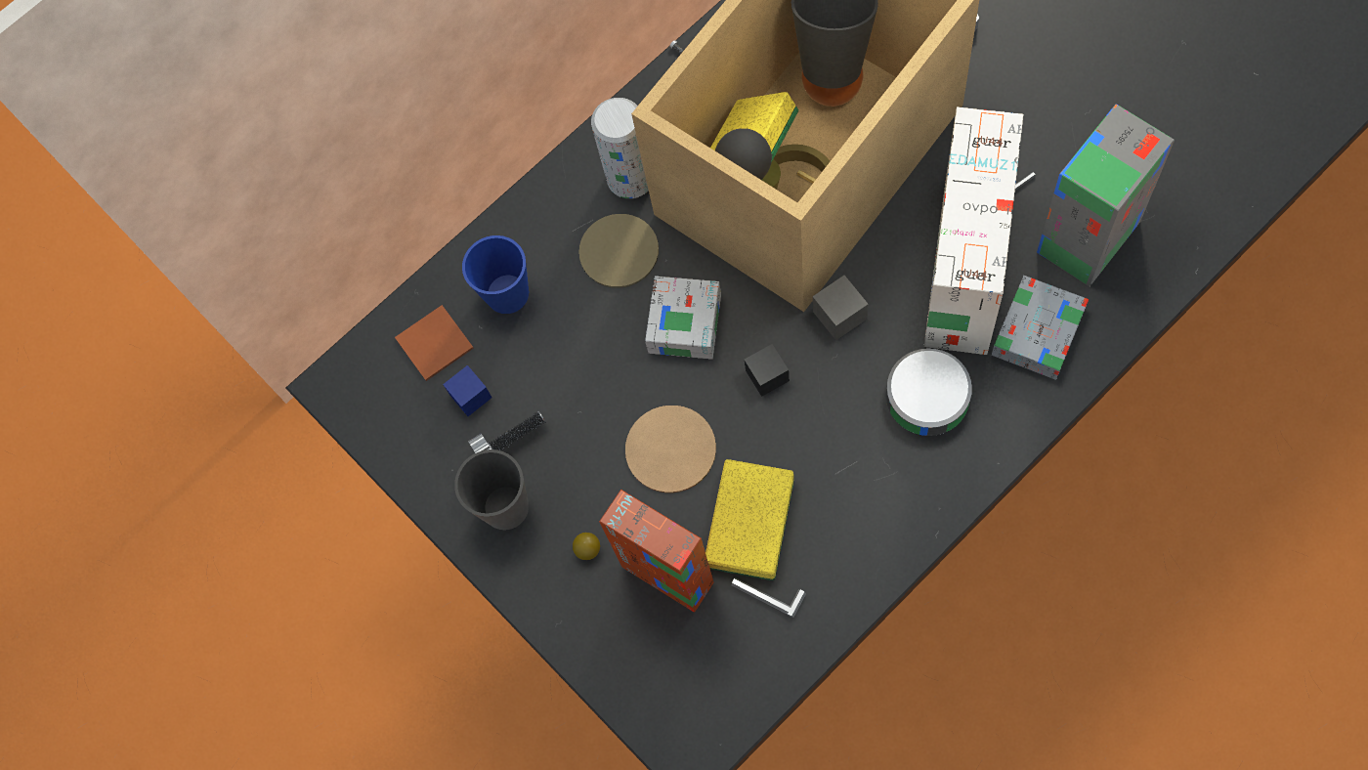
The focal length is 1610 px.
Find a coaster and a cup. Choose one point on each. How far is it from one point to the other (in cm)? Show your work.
Coaster: at (619, 250), depth ≈ 173.9 cm
Cup: at (492, 489), depth ≈ 165.2 cm
Difference in the image plane ≈ 28.2 cm
Depth difference = 173.9 − 165.2 = 8.7 cm
Total distance = √(difference in the image plane² + depth difference²) = √(28.2² + 8.7²) = 29.5 cm
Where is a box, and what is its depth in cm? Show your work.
Position in the image: (683, 317)
Edges: (678, 354), (687, 279)
Span in pixels = √((687 − 678)² + (354 − 279)²) = 76 px
Actual span ≈ 8.1 cm
Distance = focal length × actual span / span in pixels = 1610 × 8.1 / 76 = 171.6 cm
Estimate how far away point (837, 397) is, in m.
1.665
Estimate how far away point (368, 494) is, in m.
2.326
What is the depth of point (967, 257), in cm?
153.2
